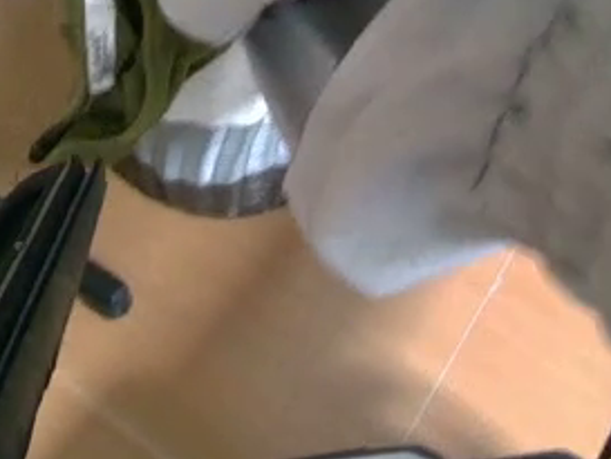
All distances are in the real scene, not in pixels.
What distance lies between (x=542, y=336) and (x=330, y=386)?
28.7cm

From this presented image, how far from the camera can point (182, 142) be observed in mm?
701

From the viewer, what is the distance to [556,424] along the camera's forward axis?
875 millimetres

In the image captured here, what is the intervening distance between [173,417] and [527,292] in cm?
47.2

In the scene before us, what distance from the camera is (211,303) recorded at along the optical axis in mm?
846

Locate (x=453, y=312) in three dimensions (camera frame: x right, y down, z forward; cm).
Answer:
(18.3, 10.2, 90.6)

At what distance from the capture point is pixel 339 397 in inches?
32.65

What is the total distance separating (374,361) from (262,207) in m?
0.226

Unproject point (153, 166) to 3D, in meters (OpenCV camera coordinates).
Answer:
(-0.166, -0.069, 0.792)

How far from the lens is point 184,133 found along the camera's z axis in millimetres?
686

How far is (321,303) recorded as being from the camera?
34.42 inches

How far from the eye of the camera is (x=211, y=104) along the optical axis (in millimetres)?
598

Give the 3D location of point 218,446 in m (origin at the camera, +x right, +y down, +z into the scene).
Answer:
(-0.093, 0.229, 0.778)

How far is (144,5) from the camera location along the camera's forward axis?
409mm

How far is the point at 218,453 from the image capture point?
77.5cm

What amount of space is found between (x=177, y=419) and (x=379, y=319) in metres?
0.265

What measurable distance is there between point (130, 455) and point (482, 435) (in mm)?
398

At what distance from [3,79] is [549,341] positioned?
76.7cm
